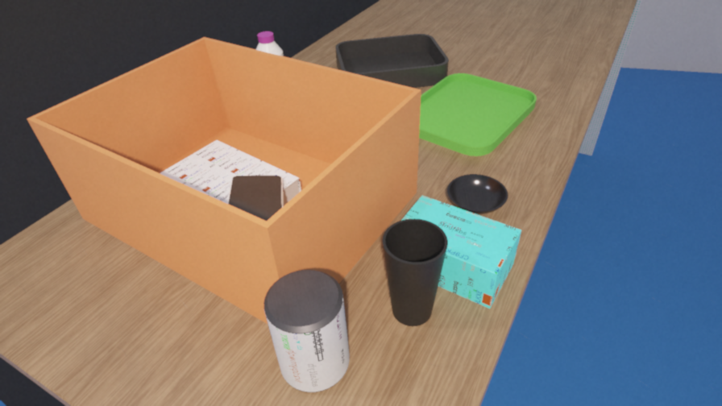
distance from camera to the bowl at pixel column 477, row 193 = 71 cm.
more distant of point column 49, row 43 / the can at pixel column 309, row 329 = Point column 49, row 43.
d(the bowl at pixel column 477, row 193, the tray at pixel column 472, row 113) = 24 cm.
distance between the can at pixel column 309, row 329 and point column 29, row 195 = 86 cm.
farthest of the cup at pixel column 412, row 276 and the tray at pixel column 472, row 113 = The tray.
